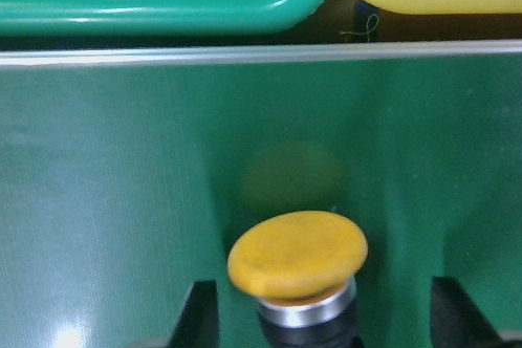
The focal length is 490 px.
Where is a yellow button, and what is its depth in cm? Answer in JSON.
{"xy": [301, 255], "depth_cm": 13.7}
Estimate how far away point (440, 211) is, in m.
0.154
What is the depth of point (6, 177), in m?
0.149
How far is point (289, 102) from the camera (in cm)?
14.3
